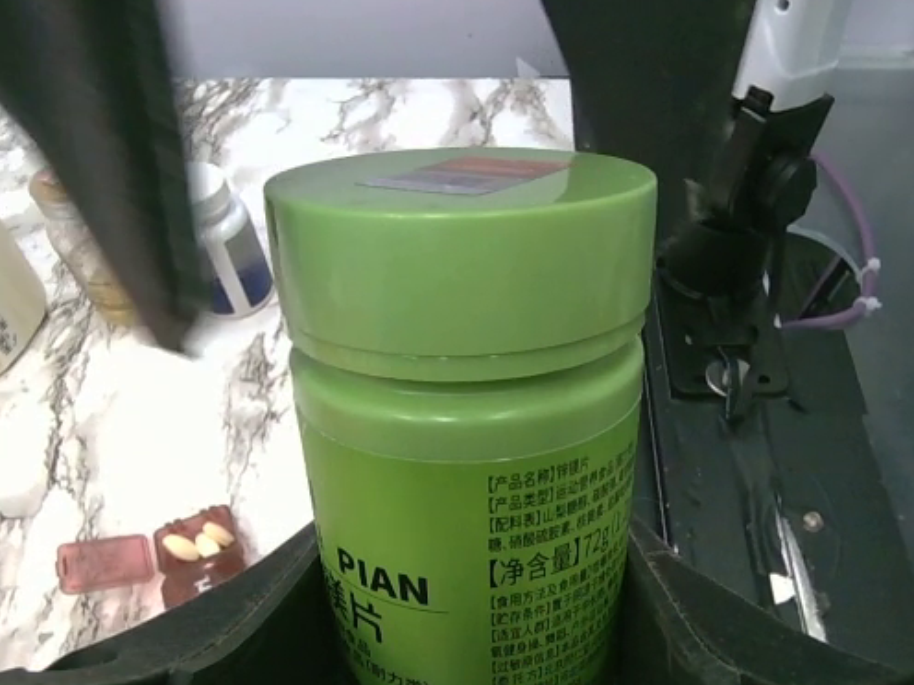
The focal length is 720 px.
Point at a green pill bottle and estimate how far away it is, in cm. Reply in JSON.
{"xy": [465, 286], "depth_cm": 7.4}
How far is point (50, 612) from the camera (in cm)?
35.5
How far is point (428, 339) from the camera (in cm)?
7.7
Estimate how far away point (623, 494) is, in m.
0.103
